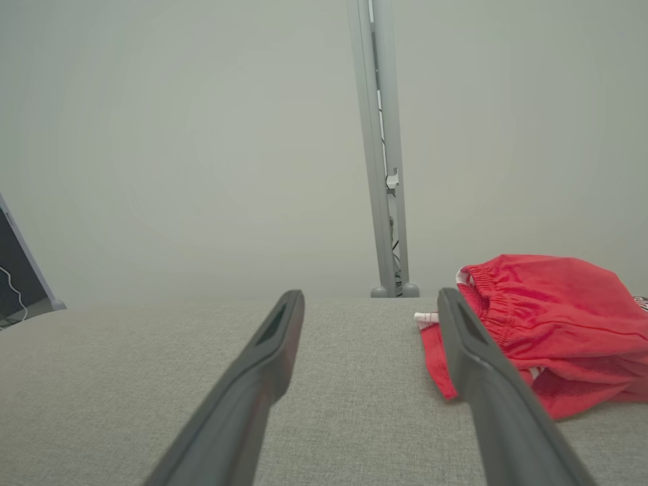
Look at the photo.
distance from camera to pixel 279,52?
63.4 centimetres
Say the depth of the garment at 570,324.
22.3 centimetres
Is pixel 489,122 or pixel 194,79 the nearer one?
pixel 489,122
